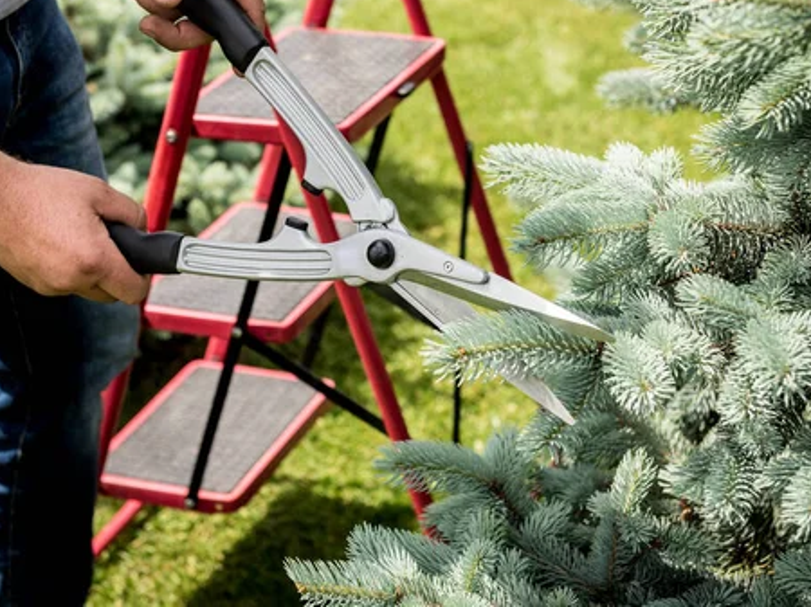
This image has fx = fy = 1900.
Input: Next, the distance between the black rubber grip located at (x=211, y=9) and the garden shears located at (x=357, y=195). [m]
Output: 0.21
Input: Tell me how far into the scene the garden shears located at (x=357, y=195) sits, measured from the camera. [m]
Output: 1.49
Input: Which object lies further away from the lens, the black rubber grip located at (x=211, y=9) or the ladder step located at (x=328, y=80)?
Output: ladder step
